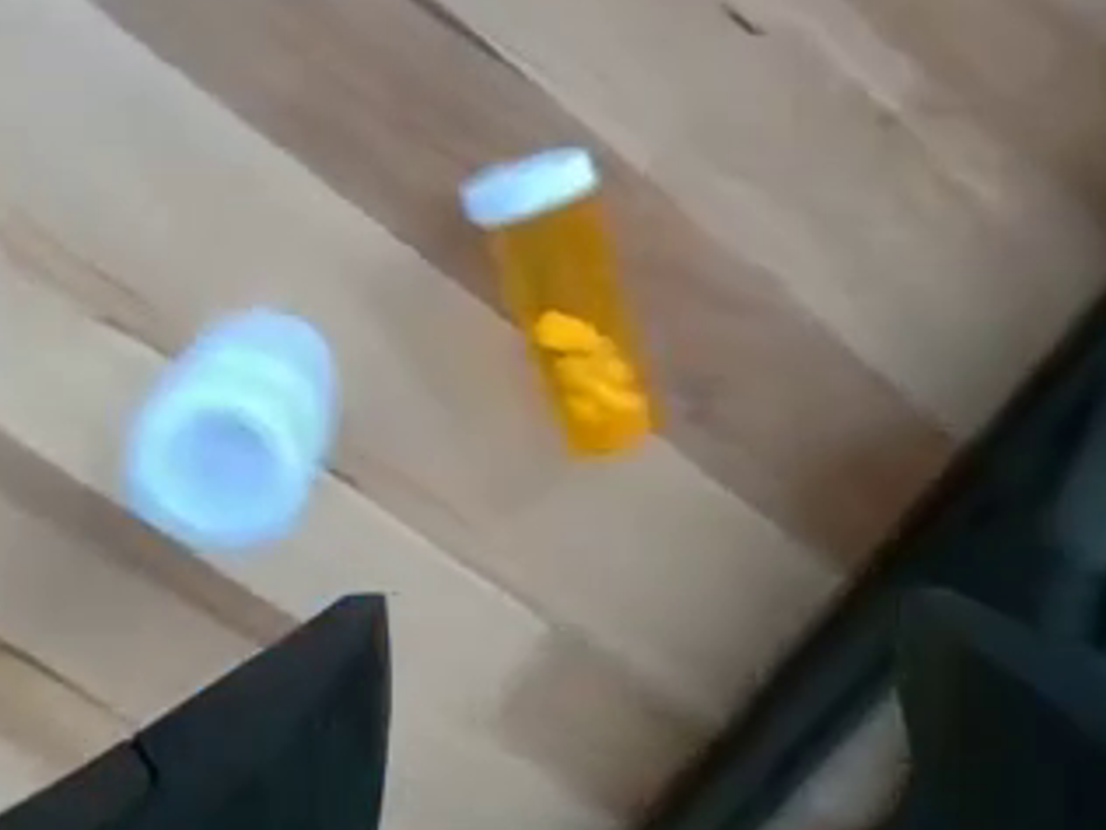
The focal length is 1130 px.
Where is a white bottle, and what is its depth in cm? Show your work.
Pixel: (232, 429)
Opposite edges: (154, 387), (320, 470)
Size in pixels = √((320 - 154)² + (470 - 387)²) = 186 px
Actual size ≈ 3.2 cm
Distance = focal length · actual size / size in pixels = 1130 · 3.2 / 186 = 19.4 cm
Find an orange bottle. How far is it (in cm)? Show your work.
Pixel: (526, 197)
Opposite edges: (522, 158), (606, 455)
Size in pixels = √((606 - 522)² + (455 - 158)²) = 309 px
Actual size ≈ 6.8 cm
Distance = focal length · actual size / size in pixels = 1130 · 6.8 / 309 = 24.9 cm
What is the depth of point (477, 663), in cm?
28.3
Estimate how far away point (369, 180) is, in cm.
24.2
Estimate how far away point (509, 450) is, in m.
0.265
